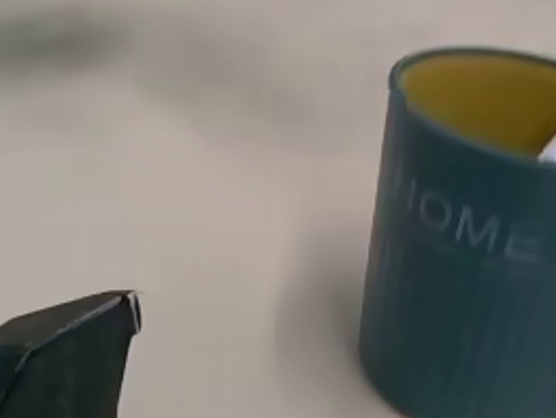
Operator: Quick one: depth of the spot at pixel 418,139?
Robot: 21.7 centimetres
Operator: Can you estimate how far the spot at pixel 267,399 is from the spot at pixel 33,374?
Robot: 18.4 centimetres
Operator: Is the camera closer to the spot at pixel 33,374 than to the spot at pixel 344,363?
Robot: Yes
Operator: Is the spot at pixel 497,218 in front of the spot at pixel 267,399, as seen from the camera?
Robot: Yes
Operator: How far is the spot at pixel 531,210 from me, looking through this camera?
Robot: 20.2 centimetres
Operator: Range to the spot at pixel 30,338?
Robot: 7.9 centimetres
